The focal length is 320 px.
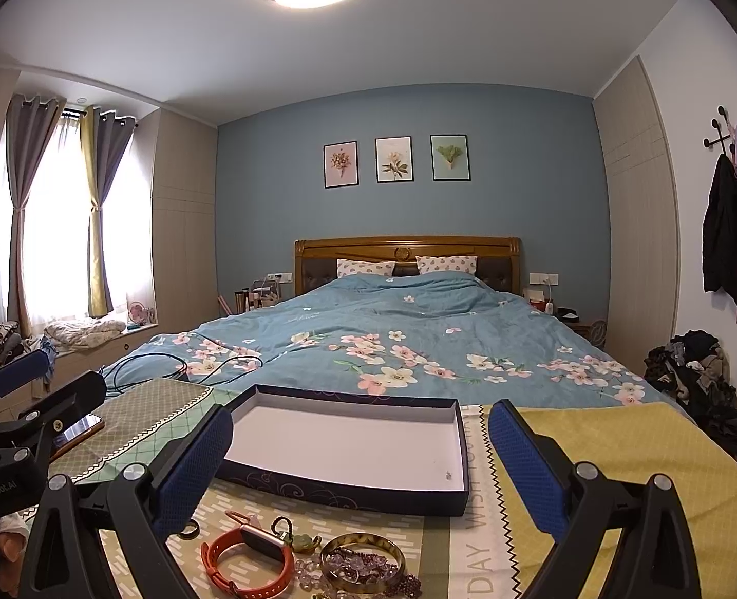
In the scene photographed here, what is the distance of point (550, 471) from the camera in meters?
0.064

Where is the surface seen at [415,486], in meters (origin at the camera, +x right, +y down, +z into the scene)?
(0.048, 0.181, 0.267)

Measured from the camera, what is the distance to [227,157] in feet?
8.990

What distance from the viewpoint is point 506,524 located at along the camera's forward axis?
199 mm

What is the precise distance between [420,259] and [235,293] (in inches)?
63.07

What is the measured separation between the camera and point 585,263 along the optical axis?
2119 mm

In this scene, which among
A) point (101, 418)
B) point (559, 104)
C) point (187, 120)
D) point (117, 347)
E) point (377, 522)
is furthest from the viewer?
point (187, 120)

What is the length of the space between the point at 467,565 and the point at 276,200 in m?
2.884

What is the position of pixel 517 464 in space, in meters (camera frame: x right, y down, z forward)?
(0.047, 0.051, 0.081)

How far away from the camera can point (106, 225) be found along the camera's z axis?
1.887 metres

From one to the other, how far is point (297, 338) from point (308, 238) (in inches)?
68.25

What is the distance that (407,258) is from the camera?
236.0 centimetres

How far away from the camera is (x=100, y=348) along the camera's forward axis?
1585 mm

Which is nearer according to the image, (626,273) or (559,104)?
(626,273)

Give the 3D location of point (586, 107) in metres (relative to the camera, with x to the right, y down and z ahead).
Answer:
(1.925, -1.729, 1.890)

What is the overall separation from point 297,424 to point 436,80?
2769mm

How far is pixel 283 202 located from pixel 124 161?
1597mm

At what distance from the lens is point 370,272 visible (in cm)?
229.5

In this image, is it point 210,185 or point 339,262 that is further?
point 210,185

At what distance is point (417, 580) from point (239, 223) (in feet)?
10.077

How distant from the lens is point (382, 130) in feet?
7.782

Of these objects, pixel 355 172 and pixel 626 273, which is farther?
pixel 355 172

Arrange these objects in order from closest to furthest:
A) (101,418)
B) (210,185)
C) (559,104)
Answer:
1. (101,418)
2. (559,104)
3. (210,185)
